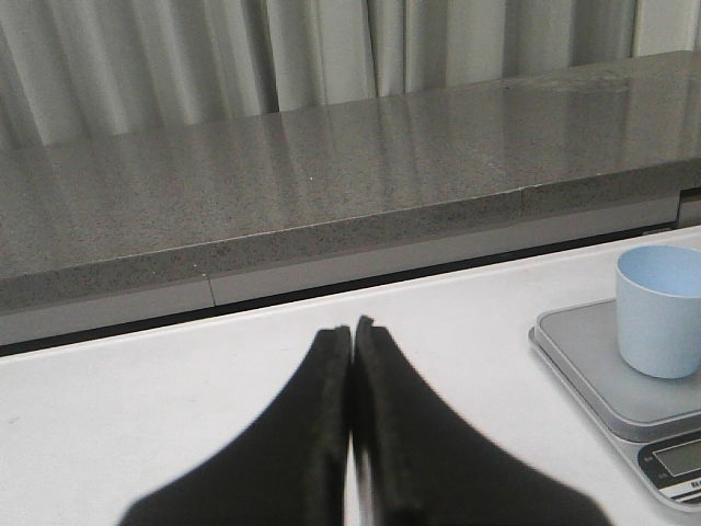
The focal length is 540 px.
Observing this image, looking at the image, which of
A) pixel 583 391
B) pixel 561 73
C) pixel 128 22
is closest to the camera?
pixel 583 391

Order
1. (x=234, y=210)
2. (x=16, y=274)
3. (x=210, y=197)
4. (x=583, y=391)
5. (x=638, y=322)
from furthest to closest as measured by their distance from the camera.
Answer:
(x=210, y=197), (x=234, y=210), (x=16, y=274), (x=583, y=391), (x=638, y=322)

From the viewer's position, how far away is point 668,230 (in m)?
0.699

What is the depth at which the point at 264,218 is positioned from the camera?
0.632 meters

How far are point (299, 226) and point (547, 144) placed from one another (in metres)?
0.383

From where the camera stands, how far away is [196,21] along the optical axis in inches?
42.35

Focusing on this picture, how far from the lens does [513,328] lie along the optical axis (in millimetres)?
549

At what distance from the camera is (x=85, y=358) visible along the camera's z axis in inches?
22.93

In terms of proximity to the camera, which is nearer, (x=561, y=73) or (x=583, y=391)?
(x=583, y=391)

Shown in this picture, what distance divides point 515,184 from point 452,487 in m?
0.608

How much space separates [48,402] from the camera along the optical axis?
0.525 metres

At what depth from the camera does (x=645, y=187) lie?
0.649m

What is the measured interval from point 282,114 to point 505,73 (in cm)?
51.8

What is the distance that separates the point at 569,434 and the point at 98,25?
40.68 inches

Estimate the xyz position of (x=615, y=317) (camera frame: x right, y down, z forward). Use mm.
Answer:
(237, 71, 486)

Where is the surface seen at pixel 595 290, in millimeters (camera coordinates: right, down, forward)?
(267, 57, 592)

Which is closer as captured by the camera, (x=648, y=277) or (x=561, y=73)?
(x=648, y=277)

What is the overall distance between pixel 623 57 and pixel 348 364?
1367mm

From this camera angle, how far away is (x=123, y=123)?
3.612 feet

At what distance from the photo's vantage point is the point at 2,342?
23.77 inches

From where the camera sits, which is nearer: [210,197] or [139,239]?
[139,239]

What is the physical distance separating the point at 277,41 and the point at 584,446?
3.088 ft

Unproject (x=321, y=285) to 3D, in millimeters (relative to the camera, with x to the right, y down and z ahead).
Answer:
(-36, 56, 643)
